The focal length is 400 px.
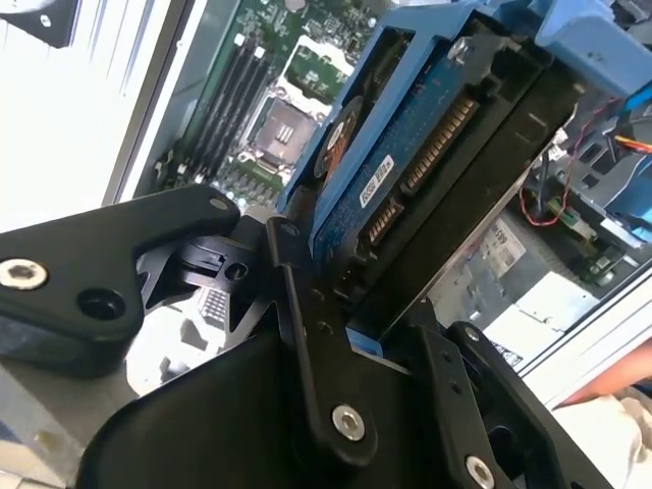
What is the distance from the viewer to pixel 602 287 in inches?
14.36

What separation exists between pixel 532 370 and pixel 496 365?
341 mm

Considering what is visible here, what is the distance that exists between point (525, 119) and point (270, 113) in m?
0.370

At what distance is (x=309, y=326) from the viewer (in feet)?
0.256

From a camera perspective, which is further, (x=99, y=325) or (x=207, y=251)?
(x=207, y=251)

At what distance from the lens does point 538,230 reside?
437 millimetres

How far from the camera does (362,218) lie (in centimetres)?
10.3

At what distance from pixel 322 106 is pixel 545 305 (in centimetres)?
28.4

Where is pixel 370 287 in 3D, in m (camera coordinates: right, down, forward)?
(0.011, 0.010, 0.102)

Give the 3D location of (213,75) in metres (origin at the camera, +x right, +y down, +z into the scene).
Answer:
(-0.113, -0.172, 0.399)

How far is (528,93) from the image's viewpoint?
7.7 cm

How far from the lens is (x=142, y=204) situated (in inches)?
3.51

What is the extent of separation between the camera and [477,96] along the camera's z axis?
0.082 m

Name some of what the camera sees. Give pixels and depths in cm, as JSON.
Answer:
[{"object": "disk", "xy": [408, 173], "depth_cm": 9.3}]

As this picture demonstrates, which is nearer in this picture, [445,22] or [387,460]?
[387,460]

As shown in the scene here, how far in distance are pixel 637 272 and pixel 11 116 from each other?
2.132 ft

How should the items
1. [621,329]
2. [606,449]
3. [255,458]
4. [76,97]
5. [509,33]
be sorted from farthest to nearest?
1. [606,449]
2. [76,97]
3. [621,329]
4. [509,33]
5. [255,458]

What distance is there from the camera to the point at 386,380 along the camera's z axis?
8.6 centimetres
